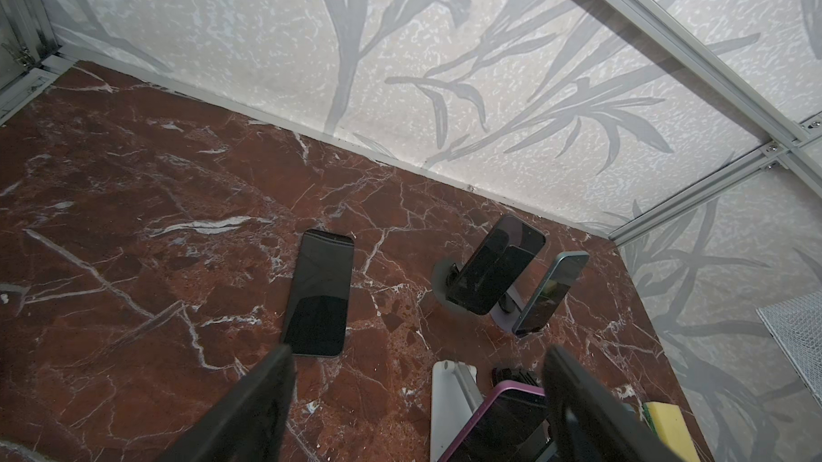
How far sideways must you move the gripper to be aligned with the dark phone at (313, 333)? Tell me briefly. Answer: It comes to 11.9 centimeters left.
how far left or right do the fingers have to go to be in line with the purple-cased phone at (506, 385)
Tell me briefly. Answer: For the purple-cased phone at (506, 385): 8.1 centimeters right.
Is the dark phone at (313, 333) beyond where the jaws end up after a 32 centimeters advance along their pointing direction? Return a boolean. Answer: False
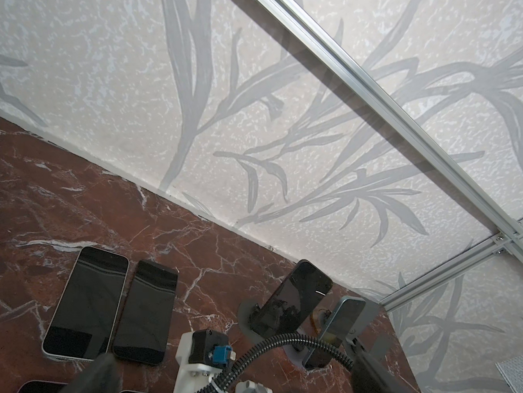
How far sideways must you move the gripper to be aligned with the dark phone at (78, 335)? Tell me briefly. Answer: It comes to 19.2 centimeters left.
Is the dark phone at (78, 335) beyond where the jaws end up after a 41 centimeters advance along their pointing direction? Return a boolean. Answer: False
